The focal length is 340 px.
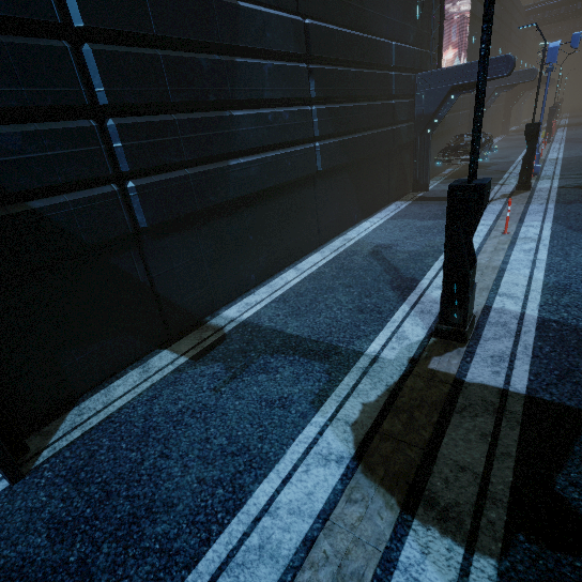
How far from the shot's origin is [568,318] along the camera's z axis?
5.93 meters

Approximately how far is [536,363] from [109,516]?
5.88m

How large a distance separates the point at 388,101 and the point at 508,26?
97.4 feet

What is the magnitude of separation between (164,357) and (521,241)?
9.53 meters

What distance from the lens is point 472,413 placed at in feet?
14.2

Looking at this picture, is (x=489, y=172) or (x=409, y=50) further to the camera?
(x=489, y=172)

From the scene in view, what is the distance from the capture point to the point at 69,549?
3.34 metres

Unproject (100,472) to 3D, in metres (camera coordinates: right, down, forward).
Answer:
(-2.41, 2.28, 4.16)

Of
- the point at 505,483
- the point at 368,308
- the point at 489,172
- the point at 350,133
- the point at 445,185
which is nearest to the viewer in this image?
the point at 505,483

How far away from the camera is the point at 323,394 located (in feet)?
16.3

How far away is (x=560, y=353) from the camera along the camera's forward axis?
5.14 m

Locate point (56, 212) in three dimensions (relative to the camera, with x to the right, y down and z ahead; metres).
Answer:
(-3.32, -1.10, 4.79)

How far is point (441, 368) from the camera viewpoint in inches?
202

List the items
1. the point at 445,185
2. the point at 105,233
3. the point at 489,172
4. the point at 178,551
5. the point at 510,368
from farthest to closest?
the point at 489,172
the point at 445,185
the point at 105,233
the point at 510,368
the point at 178,551

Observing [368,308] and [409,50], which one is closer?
[368,308]

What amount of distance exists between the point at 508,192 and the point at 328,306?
470 inches

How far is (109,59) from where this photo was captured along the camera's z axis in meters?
5.13

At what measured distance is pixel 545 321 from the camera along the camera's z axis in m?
5.93

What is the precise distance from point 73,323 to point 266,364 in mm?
3169

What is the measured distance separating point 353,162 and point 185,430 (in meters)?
10.6

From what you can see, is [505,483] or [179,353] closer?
[505,483]

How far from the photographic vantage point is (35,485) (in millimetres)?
4102

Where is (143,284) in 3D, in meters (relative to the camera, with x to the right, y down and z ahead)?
(-2.73, -0.12, 6.27)
